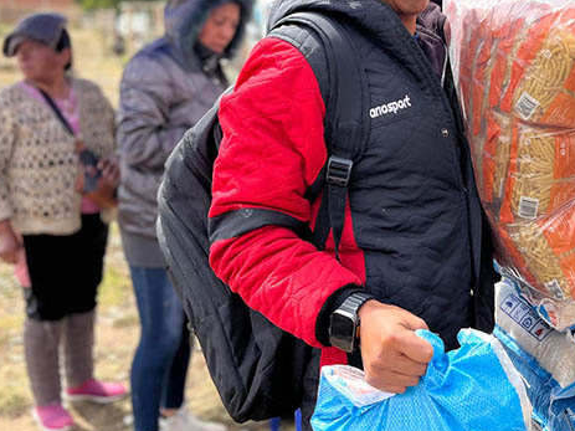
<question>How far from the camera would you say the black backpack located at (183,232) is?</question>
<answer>~153.4 cm</answer>
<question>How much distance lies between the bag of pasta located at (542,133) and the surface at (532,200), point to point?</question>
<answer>~9.6 cm</answer>
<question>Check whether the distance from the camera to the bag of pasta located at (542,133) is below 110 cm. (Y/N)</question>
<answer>N</answer>
